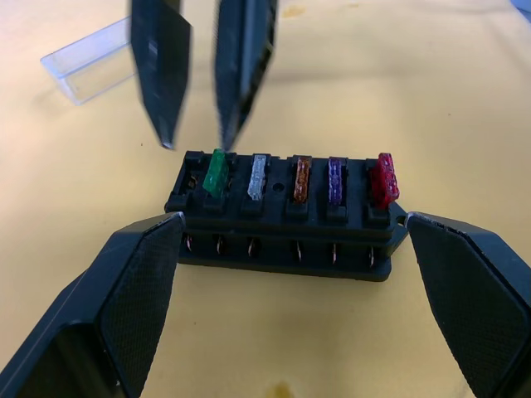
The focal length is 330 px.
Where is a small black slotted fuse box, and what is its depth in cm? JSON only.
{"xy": [319, 219], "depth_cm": 12.4}
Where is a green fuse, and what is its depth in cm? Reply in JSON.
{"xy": [216, 177], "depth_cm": 12.8}
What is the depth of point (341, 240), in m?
0.12
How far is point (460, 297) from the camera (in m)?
0.07
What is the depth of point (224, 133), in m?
0.12
